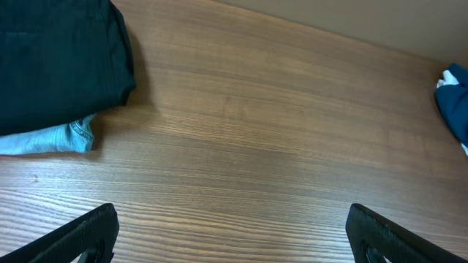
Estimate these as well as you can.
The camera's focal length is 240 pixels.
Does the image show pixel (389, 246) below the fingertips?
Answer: yes
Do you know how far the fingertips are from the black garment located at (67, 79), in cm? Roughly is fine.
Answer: roughly 34 cm
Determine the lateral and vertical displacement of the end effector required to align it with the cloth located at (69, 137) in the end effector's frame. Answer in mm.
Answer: left 229 mm / down 78 mm
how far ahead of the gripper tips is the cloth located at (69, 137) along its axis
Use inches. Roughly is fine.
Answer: roughly 9 in
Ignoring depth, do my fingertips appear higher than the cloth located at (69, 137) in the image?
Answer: no
